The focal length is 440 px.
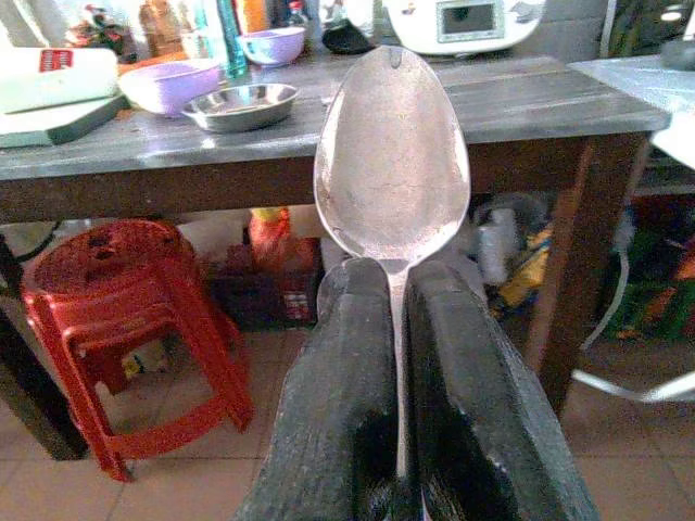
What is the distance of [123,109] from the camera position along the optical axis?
71.3cm

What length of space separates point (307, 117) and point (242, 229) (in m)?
0.780

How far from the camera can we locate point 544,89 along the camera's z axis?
1.883 ft

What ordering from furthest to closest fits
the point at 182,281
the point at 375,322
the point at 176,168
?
the point at 182,281, the point at 176,168, the point at 375,322

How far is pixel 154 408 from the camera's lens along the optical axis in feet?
3.551

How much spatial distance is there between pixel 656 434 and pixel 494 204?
1.993 ft

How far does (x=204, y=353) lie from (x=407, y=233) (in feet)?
2.763

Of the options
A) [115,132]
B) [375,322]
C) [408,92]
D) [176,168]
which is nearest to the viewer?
[375,322]

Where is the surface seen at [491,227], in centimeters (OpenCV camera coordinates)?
(34.8, -6.5, 105.2)

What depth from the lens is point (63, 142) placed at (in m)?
0.587

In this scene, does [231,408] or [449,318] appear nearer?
[449,318]

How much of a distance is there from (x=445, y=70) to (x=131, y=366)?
1.048m

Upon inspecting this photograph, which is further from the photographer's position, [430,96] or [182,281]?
[182,281]

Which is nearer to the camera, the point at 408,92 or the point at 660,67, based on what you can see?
the point at 408,92

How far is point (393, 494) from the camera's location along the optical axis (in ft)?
0.217

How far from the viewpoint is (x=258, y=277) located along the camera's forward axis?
3.979ft

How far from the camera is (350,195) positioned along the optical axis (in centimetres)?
12.3

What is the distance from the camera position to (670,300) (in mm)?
965

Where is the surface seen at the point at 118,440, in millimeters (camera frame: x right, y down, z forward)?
(-457, 374, 880)

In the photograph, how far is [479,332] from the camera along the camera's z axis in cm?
6.7

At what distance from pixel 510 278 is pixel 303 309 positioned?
22.73 inches

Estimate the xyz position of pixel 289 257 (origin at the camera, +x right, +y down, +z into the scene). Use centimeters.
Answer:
(-15.4, 0.9, 119.5)

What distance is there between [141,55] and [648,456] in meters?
1.382
